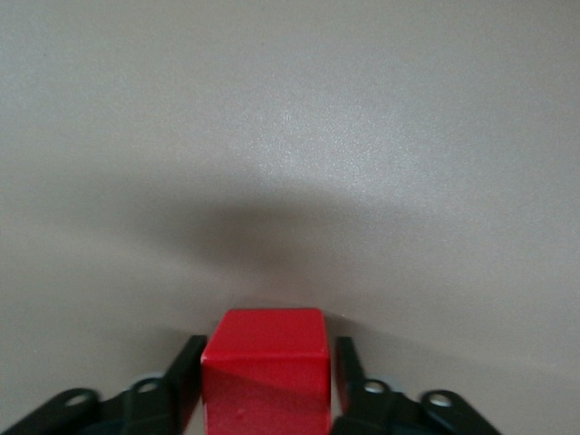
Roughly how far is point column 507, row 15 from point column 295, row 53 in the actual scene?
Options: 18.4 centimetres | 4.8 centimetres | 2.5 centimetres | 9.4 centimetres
9.4 centimetres

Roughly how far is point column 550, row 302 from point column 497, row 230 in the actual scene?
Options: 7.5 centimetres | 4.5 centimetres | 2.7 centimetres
4.5 centimetres

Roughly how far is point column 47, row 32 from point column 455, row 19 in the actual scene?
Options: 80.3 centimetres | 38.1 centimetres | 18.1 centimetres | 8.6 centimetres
18.1 centimetres

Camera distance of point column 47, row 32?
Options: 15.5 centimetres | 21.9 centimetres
15.5 centimetres

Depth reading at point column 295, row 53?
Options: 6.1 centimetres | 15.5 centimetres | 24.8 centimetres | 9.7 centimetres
15.5 centimetres

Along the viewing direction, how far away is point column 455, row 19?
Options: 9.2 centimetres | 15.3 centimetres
15.3 centimetres

